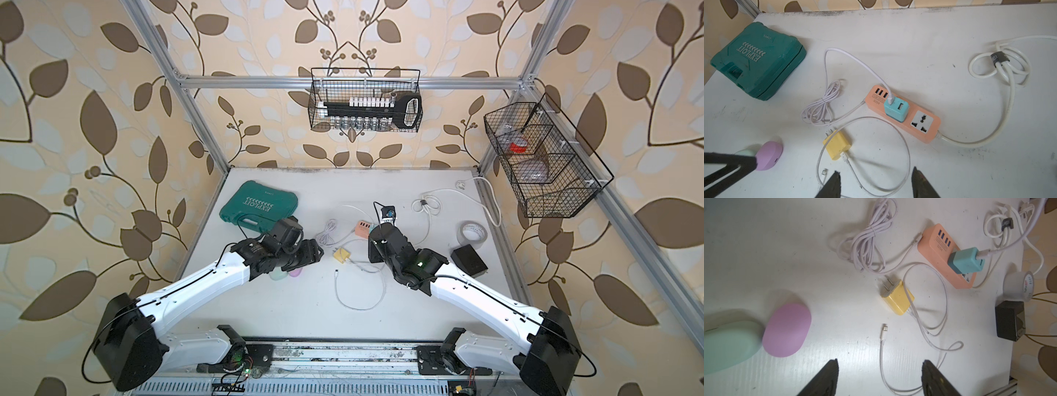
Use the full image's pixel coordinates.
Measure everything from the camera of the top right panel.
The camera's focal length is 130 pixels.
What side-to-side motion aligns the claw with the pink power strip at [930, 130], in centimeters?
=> Right by 10.4 centimeters.
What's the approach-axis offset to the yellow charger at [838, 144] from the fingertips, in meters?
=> 0.150 meters.
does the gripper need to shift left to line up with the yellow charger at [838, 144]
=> Yes.
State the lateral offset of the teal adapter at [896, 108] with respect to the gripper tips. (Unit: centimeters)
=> Right by 3.7 centimeters.
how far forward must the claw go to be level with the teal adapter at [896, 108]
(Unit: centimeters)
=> 14.5 centimeters.
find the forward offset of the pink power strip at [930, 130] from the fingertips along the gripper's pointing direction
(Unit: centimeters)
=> 14.3 centimeters.
